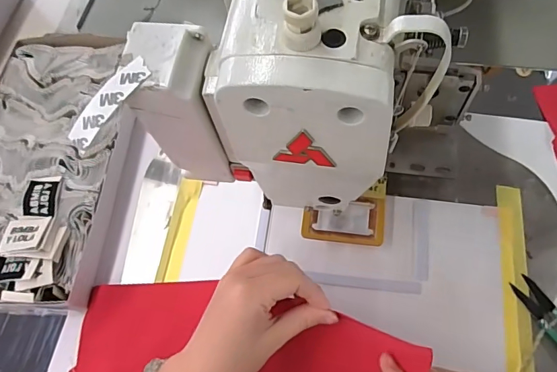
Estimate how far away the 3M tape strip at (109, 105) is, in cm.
23.1
